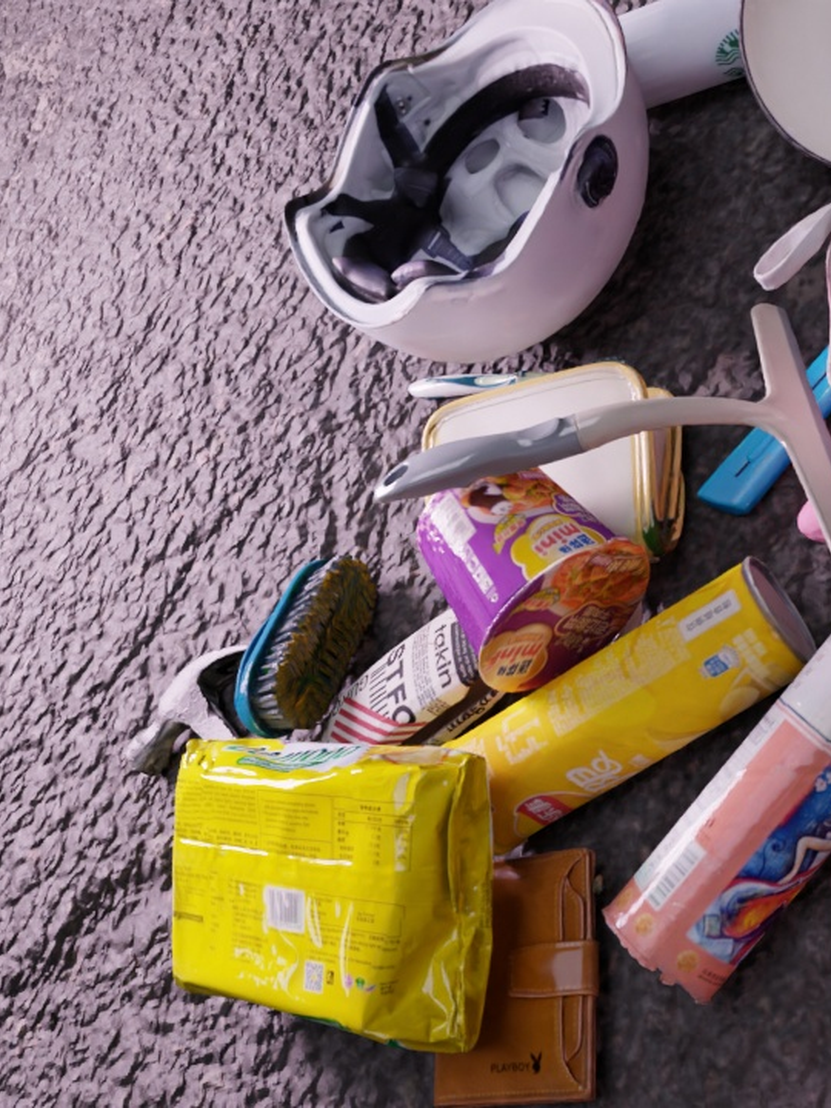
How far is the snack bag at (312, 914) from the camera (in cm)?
78.9
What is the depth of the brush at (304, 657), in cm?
92.8
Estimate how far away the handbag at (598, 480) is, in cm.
86.7
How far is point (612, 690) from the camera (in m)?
0.736
